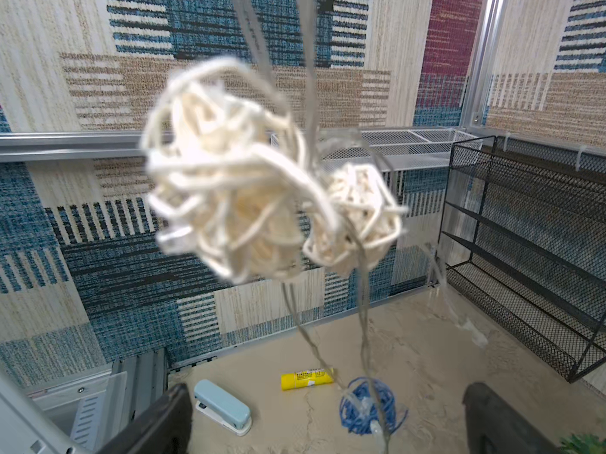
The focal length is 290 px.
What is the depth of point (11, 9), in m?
0.344
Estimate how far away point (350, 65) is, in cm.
54.4
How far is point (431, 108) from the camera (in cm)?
66.1
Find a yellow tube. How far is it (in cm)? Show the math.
Location: (306, 378)
Edges: (281, 382), (328, 375)
Span in pixels = √((328 − 281)² + (382 − 375)²) = 48 px
Physical span ≈ 8.8 cm
Depth = focal length × physical span / span in pixels = 290 × 8.8 / 48 = 53.2 cm
